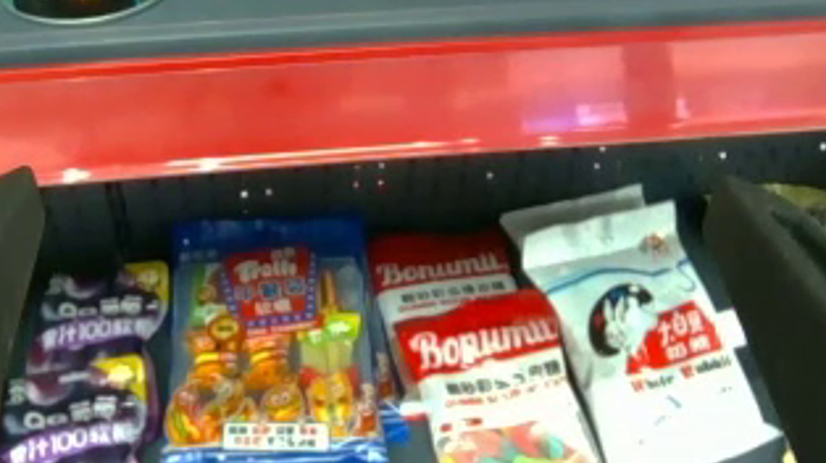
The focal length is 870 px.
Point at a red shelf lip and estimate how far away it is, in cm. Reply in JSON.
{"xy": [124, 119], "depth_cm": 29.1}
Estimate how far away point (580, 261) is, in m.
0.702
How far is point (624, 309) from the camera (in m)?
0.677
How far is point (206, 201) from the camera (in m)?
0.748
